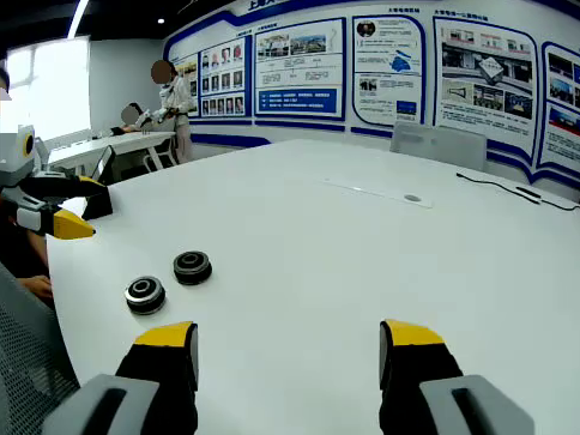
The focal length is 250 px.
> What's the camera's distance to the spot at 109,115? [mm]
2993 mm
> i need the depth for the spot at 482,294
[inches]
8.8 in
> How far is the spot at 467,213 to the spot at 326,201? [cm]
30.6 cm
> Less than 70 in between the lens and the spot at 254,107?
nope
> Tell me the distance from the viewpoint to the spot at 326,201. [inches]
19.1 in
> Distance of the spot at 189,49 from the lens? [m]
3.029 m
